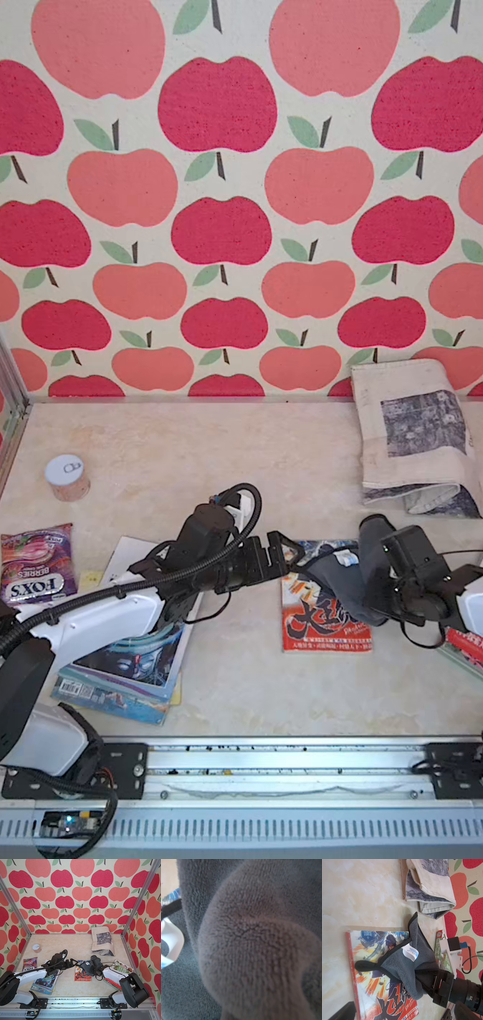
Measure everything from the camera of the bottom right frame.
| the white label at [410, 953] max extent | 4.2 centimetres. |
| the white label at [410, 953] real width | 2.9 centimetres. |
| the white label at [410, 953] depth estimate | 24.3 centimetres. |
